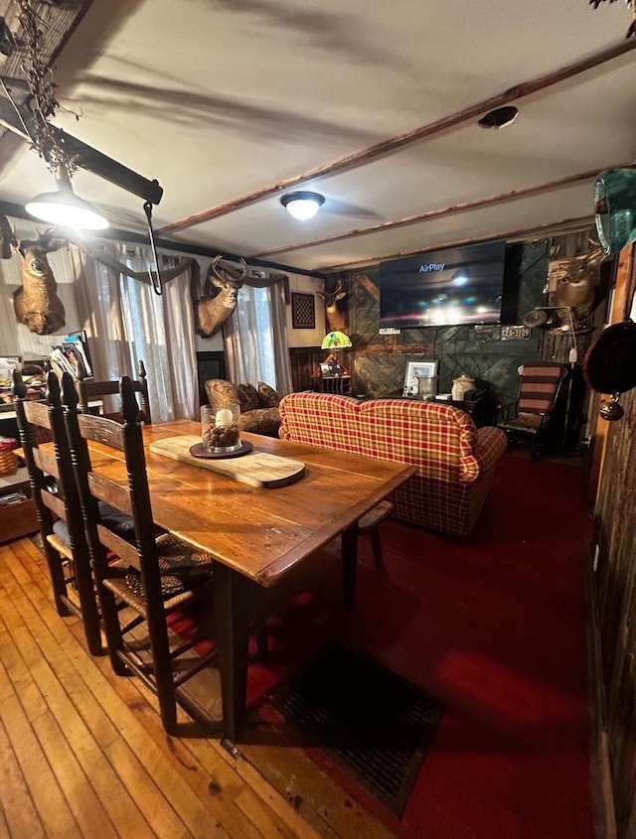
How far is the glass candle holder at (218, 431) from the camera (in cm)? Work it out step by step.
Edges: (220, 406), (220, 452)
Actual span ≈ 22.3 cm
Apparent span = 452 - 406 = 46 px
Focal length ≈ 350 px
Depth = focal length · actual span / apparent span = 350 · 22.3 / 46 = 169.7 cm
